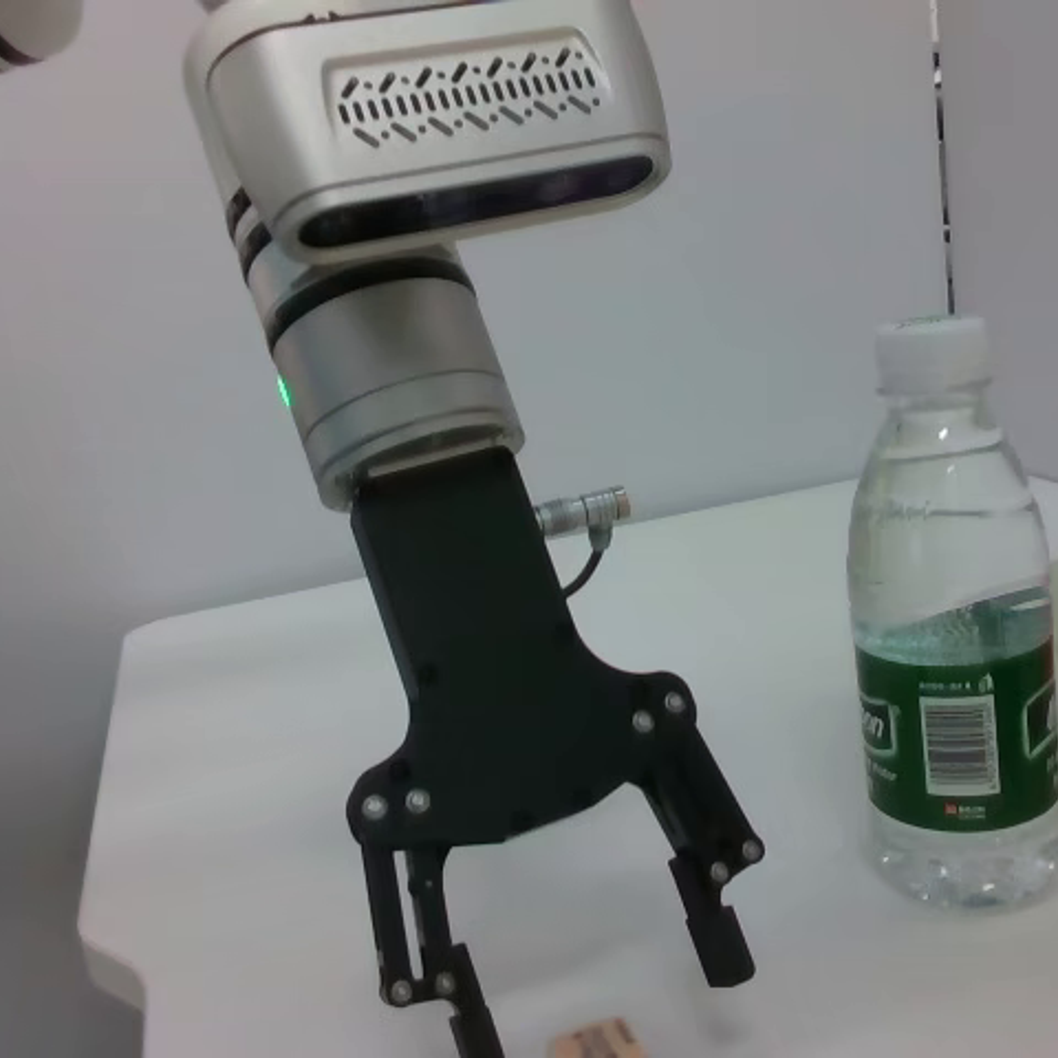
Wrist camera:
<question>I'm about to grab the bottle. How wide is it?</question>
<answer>about 2.2 inches</answer>
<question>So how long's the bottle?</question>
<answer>about 7.0 inches</answer>
